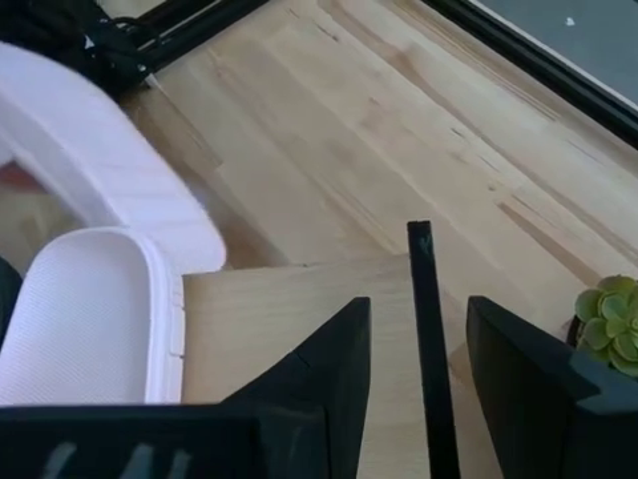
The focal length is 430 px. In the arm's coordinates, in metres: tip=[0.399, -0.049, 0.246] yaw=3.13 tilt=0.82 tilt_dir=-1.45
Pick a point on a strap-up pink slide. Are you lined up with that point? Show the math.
Strap-up pink slide: at (92, 346)
Going straight down, the gripper lands at: (432, 364)
Error right in the image ~ -0.156 m
Error up in the image ~ 0.010 m
Image right, in the arm's axes = (cos(yaw), sin(yaw)) = (cos(3.13), sin(3.13)) = (-1.000, 0.012)
Image up, in the arm's axes = (-sin(yaw), cos(yaw)) = (-0.012, -1.000)
Move = error right * image right + error up * image up = -0.156 * (-1.000, 0.012) + 0.010 * (-0.012, -1.000) = (0.156, -0.012) m
Goal = tip + move = (0.399, -0.049) + (0.156, -0.012) = (0.555, -0.061) m
Length of the move = sqrt(0.156**2 + (-0.012)**2) = 0.156 m
Lined up (within 0.02 m)? 0.156 >= 0.02, so no
